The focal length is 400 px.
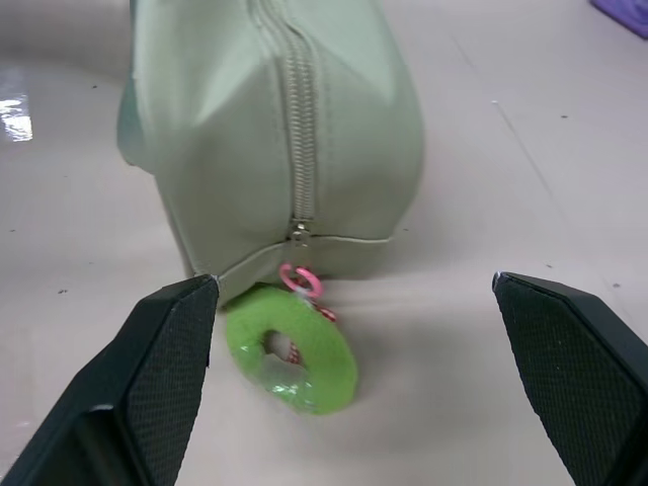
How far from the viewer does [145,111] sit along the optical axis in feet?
0.374

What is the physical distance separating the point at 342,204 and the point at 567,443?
0.341ft

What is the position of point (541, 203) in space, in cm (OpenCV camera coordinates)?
(16.3, -2.9, 29.2)

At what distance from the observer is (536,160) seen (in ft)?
1.019

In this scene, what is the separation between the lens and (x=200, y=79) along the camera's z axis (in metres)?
0.120

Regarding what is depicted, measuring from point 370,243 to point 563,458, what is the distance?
0.385 ft

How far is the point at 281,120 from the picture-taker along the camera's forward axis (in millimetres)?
130

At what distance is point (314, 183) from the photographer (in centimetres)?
14.3

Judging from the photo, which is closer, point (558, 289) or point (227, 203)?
point (558, 289)

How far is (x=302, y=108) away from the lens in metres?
0.130

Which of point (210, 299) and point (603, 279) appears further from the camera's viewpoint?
point (603, 279)

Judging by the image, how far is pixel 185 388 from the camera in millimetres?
77

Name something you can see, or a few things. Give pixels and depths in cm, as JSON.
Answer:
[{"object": "pinkish clasp", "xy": [299, 280], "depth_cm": 19.1}, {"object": "green plush keychain", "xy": [291, 348], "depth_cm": 19.7}]

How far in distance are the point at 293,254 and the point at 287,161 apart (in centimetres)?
5.0

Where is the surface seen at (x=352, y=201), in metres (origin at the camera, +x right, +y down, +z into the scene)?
(0.013, -0.016, 0.156)

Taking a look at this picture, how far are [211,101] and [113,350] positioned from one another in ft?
0.268

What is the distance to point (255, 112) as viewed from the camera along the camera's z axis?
0.414ft

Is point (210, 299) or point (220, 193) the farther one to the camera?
point (220, 193)
